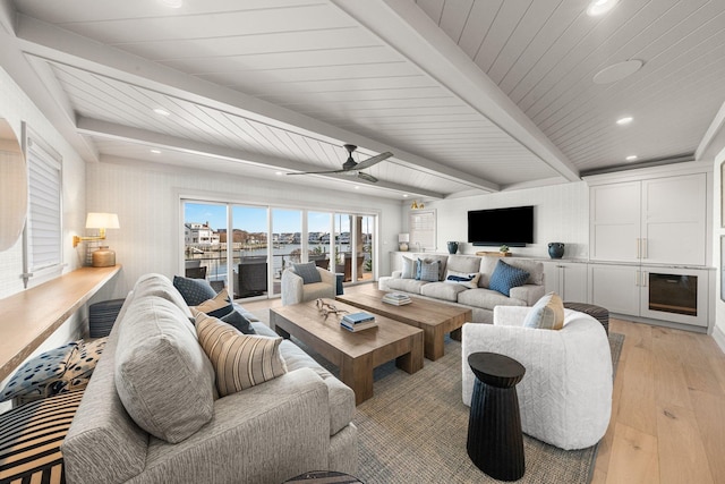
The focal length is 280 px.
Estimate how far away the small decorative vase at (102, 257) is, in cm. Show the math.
Edge pixels: (91, 257), (116, 257)
Physical size ≈ 31.7 cm
Size in pixels = 116 - 91 = 25 px
Depth = focal length × physical size / size in pixels = 280 × 31.7 / 25 = 355.0 cm
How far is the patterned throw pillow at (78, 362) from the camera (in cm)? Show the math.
Edge pixels: (98, 338), (66, 392)
Physical size ≈ 30.7 cm
Size in pixels = √((98 - 66)² + (392 - 338)²) = 63 px
Depth = focal length × physical size / size in pixels = 280 × 30.7 / 63 = 136.4 cm
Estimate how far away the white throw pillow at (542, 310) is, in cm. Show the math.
Edge pixels: (524, 318), (564, 318)
Physical size ≈ 26.4 cm
Size in pixels = 564 - 524 = 40 px
Depth = focal length × physical size / size in pixels = 280 × 26.4 / 40 = 184.8 cm
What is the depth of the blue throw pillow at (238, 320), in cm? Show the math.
Edge pixels: (225, 315), (255, 333)
Physical size ≈ 24.3 cm
Size in pixels = √((255 - 225)² + (333 - 315)²) = 35 px
Depth = focal length × physical size / size in pixels = 280 × 24.3 / 35 = 194.4 cm
